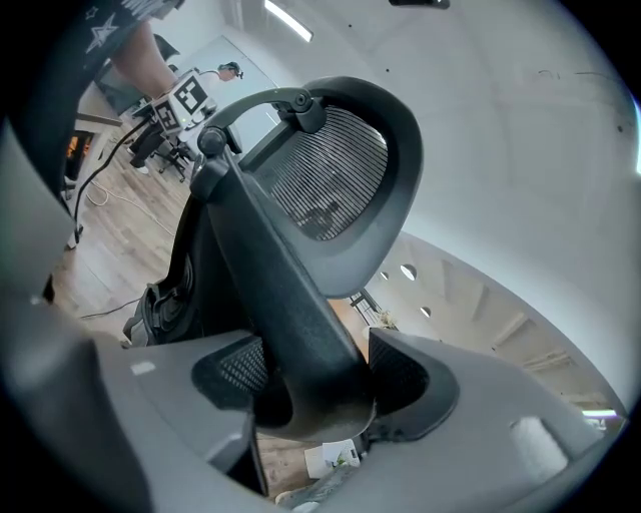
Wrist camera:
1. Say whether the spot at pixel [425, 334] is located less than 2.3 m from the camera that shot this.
no
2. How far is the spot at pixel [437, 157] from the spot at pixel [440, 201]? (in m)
Roughly 0.85 m.
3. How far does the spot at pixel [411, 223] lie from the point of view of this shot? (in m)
Its depth is about 2.30 m.
